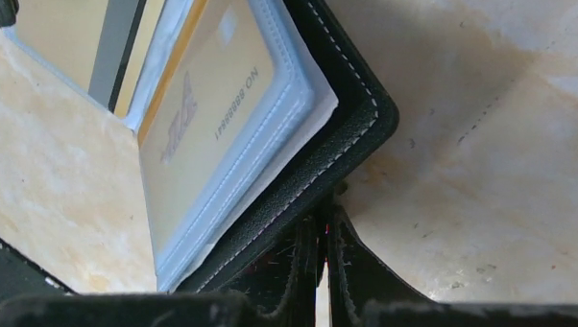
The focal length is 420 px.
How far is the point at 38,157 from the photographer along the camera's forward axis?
0.765 ft

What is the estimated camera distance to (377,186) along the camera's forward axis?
0.136 metres

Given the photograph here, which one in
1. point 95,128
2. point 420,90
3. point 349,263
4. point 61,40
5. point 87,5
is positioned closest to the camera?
point 349,263

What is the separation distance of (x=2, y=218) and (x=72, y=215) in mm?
82

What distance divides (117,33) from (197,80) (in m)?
0.046

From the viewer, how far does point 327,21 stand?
0.101 meters

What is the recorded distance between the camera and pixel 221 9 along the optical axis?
4.46 inches

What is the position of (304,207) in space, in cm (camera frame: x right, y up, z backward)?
(0.4, -1.1, -10.4)

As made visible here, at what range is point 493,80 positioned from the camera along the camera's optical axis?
10.3 centimetres

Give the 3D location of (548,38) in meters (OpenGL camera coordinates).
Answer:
(0.062, 0.030, -0.093)

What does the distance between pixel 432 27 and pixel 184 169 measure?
3.20 inches

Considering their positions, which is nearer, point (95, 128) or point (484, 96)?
point (484, 96)

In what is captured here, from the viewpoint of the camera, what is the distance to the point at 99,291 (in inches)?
10.87

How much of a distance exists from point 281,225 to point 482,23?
0.072m

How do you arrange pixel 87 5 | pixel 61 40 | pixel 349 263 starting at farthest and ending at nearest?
1. pixel 61 40
2. pixel 87 5
3. pixel 349 263

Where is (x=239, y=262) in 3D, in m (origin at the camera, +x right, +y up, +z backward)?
(-0.013, -0.027, -0.116)

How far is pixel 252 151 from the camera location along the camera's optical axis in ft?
0.323

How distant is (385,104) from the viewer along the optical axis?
0.297 feet

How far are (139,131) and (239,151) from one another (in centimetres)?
8.1

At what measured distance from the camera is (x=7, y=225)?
0.295 meters

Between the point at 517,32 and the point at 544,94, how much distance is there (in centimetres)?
1.8

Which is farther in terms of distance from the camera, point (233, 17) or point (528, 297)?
point (528, 297)

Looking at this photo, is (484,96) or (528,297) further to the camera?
(528,297)
